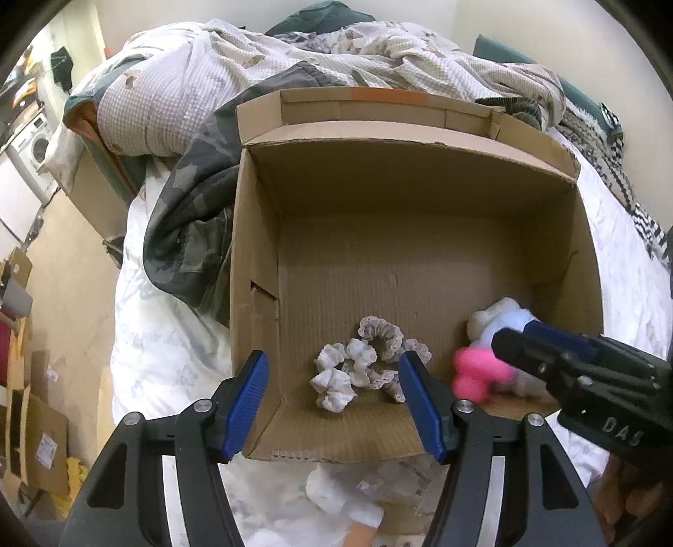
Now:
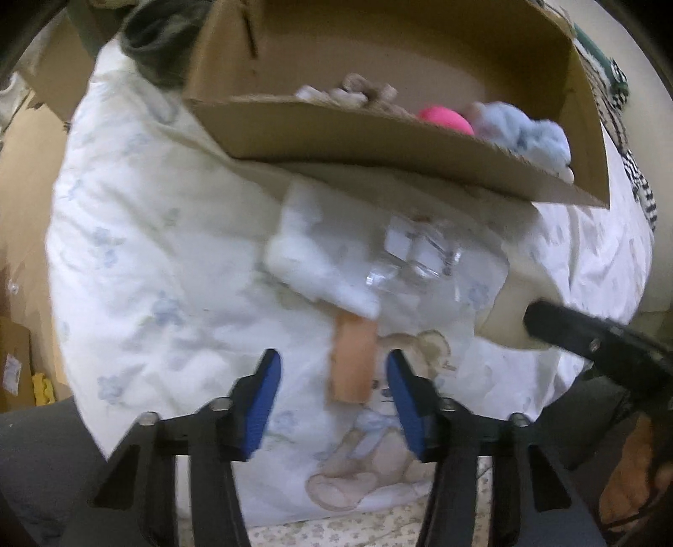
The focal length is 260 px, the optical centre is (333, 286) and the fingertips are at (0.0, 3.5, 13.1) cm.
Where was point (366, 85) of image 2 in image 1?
[377, 332]
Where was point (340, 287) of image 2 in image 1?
[354, 512]
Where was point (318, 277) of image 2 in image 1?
[339, 506]
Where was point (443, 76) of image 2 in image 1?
[449, 283]
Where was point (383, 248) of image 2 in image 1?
[376, 472]
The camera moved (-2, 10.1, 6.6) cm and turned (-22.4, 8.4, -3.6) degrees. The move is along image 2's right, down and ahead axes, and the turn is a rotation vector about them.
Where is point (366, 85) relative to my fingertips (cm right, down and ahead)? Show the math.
Match in image 1: (377, 332)
Lens distortion: too large to triangulate
Estimated depth ≈ 14.7 cm
Right of the camera ≈ 2.4 cm
Down from the camera ≈ -14.7 cm
From the fingertips = (right, down, depth) − fingertips = (2.4, -14.7, 14.7) − (0.0, 3.5, 13.1) = (2.4, -18.2, 1.6) cm
Would the fingertips close on that exact spot? no
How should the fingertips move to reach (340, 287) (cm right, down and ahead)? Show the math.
Match in image 1: (354, 512)
Lens distortion: too large to triangulate
Estimated depth ≈ 12.9 cm
Right of the camera = (x − centre x) × depth ÷ focal length = (340 − 333) × 12.9 ÷ 260 = 0.3 cm
Down from the camera = (y − centre y) × depth ÷ focal length = (287 − 286) × 12.9 ÷ 260 = 0.0 cm
From the fingertips = (right, down, depth) − fingertips = (0.3, 0.0, 12.9) − (0.0, 3.5, 13.1) = (0.3, -3.5, -0.2) cm
Would the fingertips close on that exact spot? no
